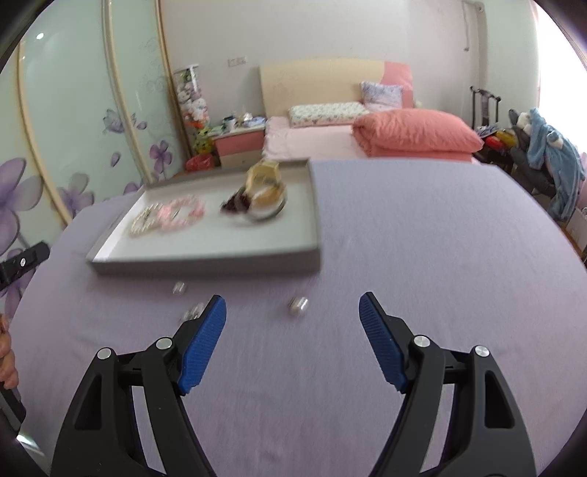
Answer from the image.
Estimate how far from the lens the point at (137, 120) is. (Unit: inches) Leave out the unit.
47.8
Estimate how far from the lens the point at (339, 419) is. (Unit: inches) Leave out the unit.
4.6
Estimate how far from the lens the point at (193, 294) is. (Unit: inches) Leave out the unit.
8.3
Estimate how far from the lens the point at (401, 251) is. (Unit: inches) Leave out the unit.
8.9
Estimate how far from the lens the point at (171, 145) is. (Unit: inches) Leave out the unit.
68.9
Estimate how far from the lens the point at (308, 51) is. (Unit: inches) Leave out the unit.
60.8
